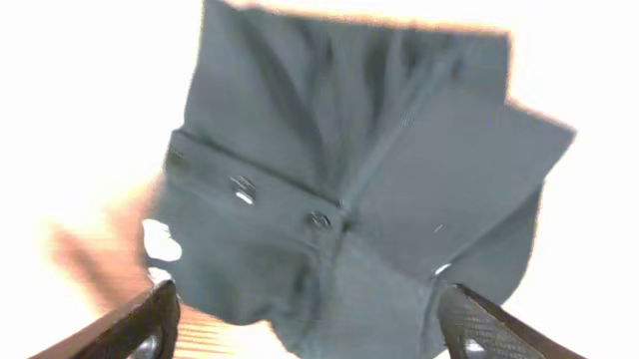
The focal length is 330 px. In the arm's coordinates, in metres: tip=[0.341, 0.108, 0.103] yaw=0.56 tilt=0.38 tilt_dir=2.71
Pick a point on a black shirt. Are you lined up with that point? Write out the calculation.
Black shirt: pixel (339, 171)
Where the gripper would land: (355, 215)
Offset right in the picture ≈ -0.010 m
Offset up in the picture ≈ 0.027 m
Picture right, in the arm's axes = (cos(yaw), sin(yaw)) = (cos(0.56), sin(0.56)) = (0.847, 0.531)
Picture up, in the arm's axes = (-sin(yaw), cos(yaw)) = (-0.531, 0.847)
Move = offset right × picture right + offset up × picture up = -0.010 × (0.847, 0.531) + 0.027 × (-0.531, 0.847) = (-0.023, 0.018) m
Target = tip + move = (0.341, 0.108) + (-0.023, 0.018) = (0.318, 0.126) m
Distance to move = √((-0.023)² + 0.018²) = 0.029 m
Lined up (within 0.02 m)? 0.029 ≥ 0.02, so no
